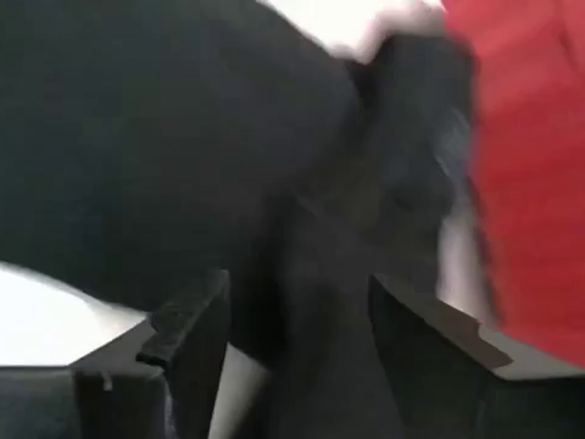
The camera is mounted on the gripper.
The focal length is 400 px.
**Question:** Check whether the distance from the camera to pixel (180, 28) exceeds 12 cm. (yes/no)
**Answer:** yes

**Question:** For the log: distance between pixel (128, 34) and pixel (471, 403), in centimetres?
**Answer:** Just about 16.4 cm.

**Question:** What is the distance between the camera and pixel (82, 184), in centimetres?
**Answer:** I'd estimate 13.6 cm.

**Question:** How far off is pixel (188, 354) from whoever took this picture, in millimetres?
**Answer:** Depth: 65 mm.

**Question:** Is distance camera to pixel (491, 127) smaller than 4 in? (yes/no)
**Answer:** no

